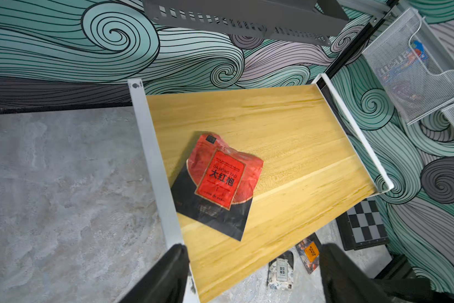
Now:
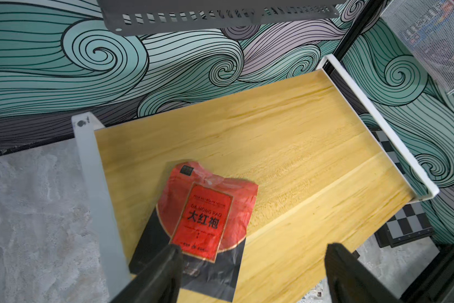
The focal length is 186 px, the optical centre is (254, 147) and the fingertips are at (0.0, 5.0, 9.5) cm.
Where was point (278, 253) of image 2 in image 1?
[275, 213]
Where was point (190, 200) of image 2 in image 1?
[213, 161]
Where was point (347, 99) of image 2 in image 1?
[333, 111]
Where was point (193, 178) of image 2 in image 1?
[216, 146]
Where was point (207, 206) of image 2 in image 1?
[226, 168]
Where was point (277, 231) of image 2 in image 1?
[276, 197]
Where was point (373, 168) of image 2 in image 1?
[348, 165]
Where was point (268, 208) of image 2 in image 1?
[269, 180]
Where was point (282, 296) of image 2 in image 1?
[276, 244]
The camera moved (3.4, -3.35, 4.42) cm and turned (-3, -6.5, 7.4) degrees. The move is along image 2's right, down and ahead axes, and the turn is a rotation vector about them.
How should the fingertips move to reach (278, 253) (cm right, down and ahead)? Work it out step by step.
Same point in image 1: (275, 213)
Lens distortion: small
With the camera's turn undone = (275, 213) rotated by (3, 6.5, -7.4) degrees = (304, 199)
Parallax in y = 199 − 253 = -54 px
Pixels from centre = 199 − 147 = 52 px
Depth = (focal length × move down − pixels from centre × move ahead) ÷ parallax = (186 × (-3.35) − 52 × 4.42) ÷ (-54) = (-623.1 − 229.84) ÷ (-54) = -852.94 ÷ (-54) = 15.8 cm
Right of the camera ≈ 2.0 cm
Down from the camera ≈ 8.5 cm
Offset = (right, down, depth) − fingertips = (2.0, 8.5, 15.8) − (0.0, 5.0, 9.5) = (2.0, 3.5, 6.3) cm
Between the fingers? no
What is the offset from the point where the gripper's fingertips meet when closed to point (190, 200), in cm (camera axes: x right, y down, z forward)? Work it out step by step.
Same point in image 1: (213, 161)
Lens distortion: small
With the camera's turn undone = (213, 161) rotated by (3, 6.5, -7.4) degrees = (236, 155)
Parallax in x = 236 − 190 = 46 px
Pixels from centre = 236 − 254 = -18 px
Depth = (focal length × move right − pixels from centre × move ahead) ÷ parallax = (186 × 3.4 − (-18) × 4.42) ÷ 46 = (632.4 − (-79.56)) ÷ 46 = 711.96 ÷ 46 = 15.5 cm
Right of the camera ≈ -5.3 cm
Down from the camera ≈ 4.1 cm
Offset = (right, down, depth) − fingertips = (-5.3, 4.1, 15.5) − (0.0, 5.0, 9.5) = (-5.3, -0.9, 6.0) cm
Between the fingers? no
